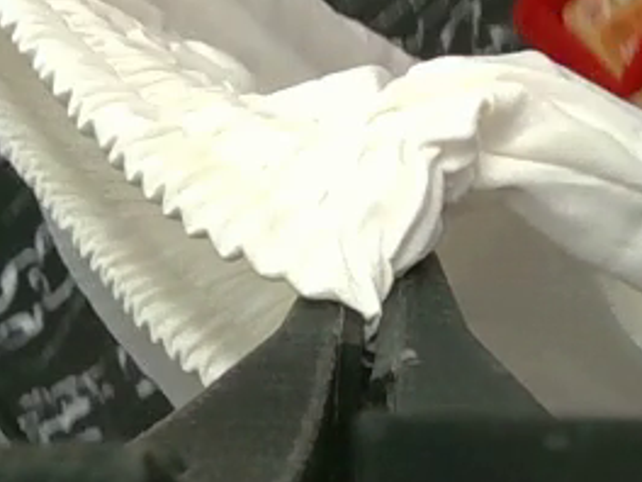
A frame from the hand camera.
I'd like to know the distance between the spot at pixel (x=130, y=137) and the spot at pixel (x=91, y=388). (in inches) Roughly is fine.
23
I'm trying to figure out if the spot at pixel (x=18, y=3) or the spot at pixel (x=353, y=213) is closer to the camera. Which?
spot at pixel (x=353, y=213)
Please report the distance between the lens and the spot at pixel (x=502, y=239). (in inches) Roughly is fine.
6
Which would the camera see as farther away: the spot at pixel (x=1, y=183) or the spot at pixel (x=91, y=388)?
spot at pixel (x=1, y=183)
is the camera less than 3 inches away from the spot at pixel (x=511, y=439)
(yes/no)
yes
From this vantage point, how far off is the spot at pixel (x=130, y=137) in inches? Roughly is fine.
6
